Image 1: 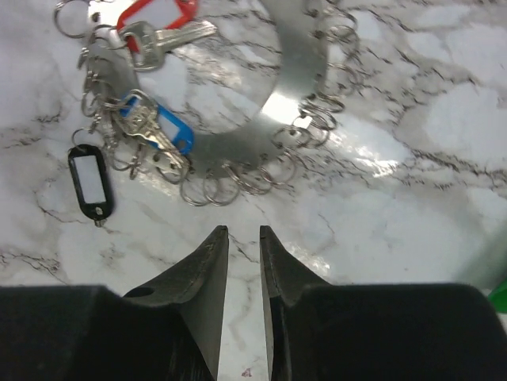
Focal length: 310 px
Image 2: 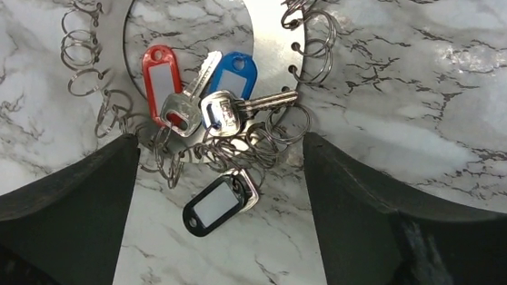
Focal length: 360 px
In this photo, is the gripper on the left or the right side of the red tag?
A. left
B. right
B
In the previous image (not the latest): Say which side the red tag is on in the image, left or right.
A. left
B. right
A
